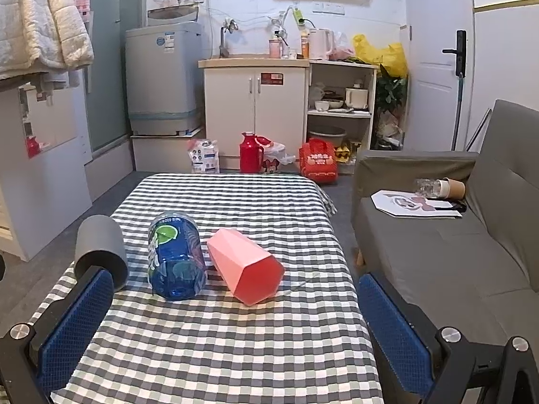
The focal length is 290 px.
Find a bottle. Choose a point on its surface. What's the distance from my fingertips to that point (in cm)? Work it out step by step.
Where the fingertips would meet: at (239, 266), depth ≈ 12.9 cm
Bottle: at (177, 263), depth ≈ 31.1 cm
Forward = object depth - fingertip depth = 31.1 - 12.9 = 18.2 cm
Right of the fingertips ≈ -6.7 cm
Down from the fingertips ≈ 5.0 cm
Distance = √(forward² + right² + down²) = √(18.2² + (-6.7)² + 5.0²) = 20.0 cm
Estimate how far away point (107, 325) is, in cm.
28.5
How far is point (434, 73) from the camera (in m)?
1.44
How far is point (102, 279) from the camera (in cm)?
9.7
